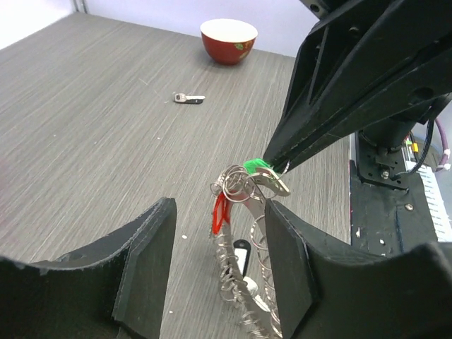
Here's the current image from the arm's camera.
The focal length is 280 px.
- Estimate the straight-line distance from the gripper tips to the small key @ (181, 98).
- About 376 mm
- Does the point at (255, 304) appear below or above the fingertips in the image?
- Below
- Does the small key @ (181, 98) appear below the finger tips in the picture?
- No
